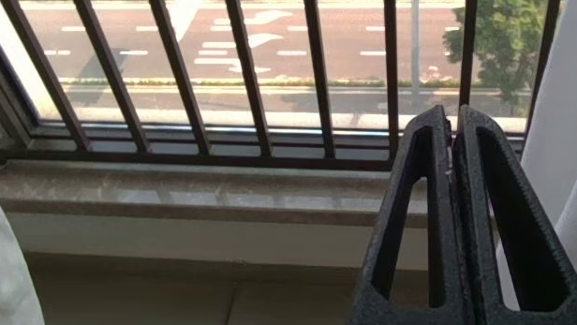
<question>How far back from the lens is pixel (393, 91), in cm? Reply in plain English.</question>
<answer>From where the picture was taken, pixel (393, 91) is about 92.7 cm away.</answer>
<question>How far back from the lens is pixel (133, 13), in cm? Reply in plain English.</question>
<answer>From where the picture was taken, pixel (133, 13) is about 96.3 cm away.</answer>
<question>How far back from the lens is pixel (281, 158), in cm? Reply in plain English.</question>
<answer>From where the picture was taken, pixel (281, 158) is about 101.6 cm away.</answer>
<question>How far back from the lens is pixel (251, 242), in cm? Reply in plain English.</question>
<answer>From where the picture was taken, pixel (251, 242) is about 107.4 cm away.</answer>
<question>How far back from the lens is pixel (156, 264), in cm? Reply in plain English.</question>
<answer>From where the picture was taken, pixel (156, 264) is about 115.6 cm away.</answer>
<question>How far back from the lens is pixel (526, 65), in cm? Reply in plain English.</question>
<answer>From where the picture was taken, pixel (526, 65) is about 87.4 cm away.</answer>
